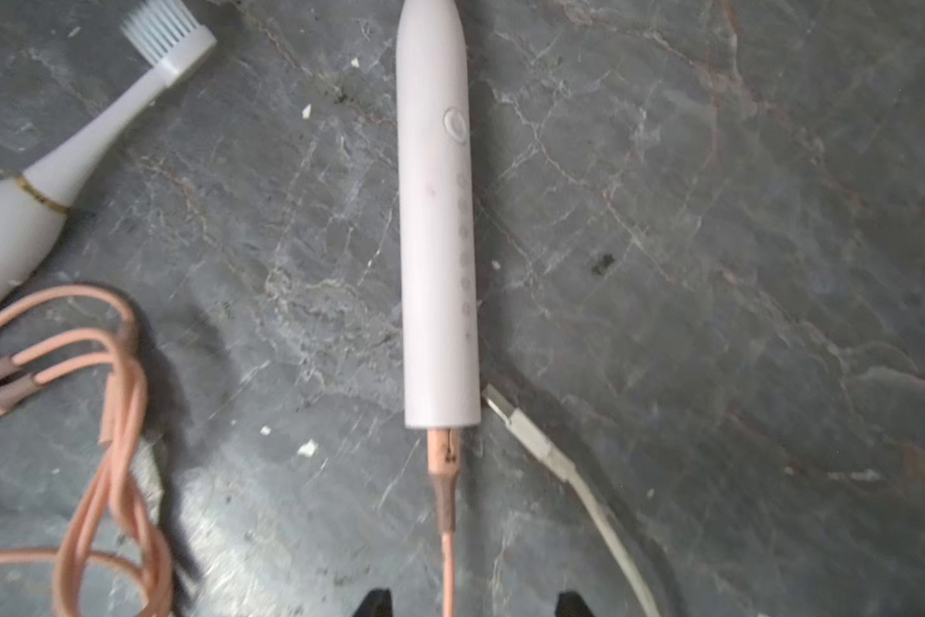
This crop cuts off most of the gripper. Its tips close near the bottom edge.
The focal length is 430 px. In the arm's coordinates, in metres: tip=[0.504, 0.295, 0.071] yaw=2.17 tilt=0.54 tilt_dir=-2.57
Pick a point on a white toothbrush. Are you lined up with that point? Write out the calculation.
White toothbrush: pixel (432, 61)
Spot straight below the gripper: (480, 537)
Error right in the image ≈ -0.016 m
Error up in the image ≈ 0.142 m
Image right, in the arm's axes = (cos(yaw), sin(yaw)) = (cos(2.17), sin(2.17)) = (-0.564, 0.826)
Image up, in the arm's axes = (-sin(yaw), cos(yaw)) = (-0.826, -0.564)
Move = error right × image right + error up × image up = -0.016 × (-0.564, 0.826) + 0.142 × (-0.826, -0.564) = (-0.108, -0.093) m
New position = tip + move = (0.504, 0.295) + (-0.108, -0.093) = (0.396, 0.202) m
Distance to move = √((-0.108)² + (-0.093)²) = 0.143 m
Lined up (within 0.02 m)? 0.143 ≥ 0.02, so no
